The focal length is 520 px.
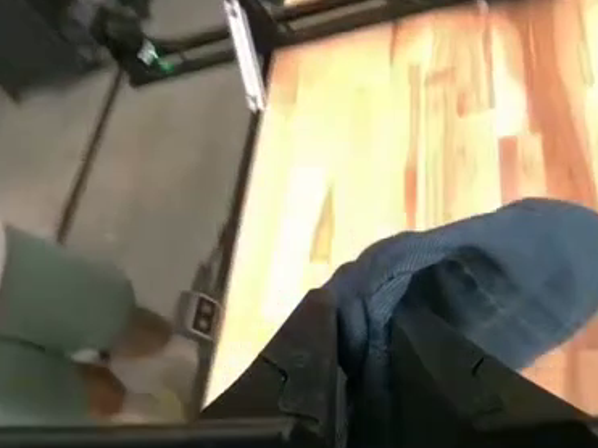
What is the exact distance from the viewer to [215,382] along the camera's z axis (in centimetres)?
58.6

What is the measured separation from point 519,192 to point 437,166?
0.10m

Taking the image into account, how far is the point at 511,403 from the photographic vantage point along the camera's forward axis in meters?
0.06

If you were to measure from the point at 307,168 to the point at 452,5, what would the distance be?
29.3 centimetres

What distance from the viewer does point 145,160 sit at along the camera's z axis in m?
2.31

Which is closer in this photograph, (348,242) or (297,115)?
(348,242)

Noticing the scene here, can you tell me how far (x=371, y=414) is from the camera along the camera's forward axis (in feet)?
0.30

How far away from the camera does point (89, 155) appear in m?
2.53

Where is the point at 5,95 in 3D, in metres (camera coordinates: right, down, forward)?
(-1.815, -0.796, 3.248)

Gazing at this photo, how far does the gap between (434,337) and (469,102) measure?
57.9 centimetres

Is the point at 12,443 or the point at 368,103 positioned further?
the point at 368,103

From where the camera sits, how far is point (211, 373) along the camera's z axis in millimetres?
592

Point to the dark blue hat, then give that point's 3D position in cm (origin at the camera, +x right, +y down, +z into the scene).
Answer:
(381, 297), at (1.6, 1.4, 10.0)

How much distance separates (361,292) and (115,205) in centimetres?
230.8

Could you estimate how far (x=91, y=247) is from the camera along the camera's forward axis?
221.0 cm

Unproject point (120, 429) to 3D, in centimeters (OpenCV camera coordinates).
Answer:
(-1.2, 1.4, 3.6)

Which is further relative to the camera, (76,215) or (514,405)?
(76,215)

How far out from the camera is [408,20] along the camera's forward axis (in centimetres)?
71.0
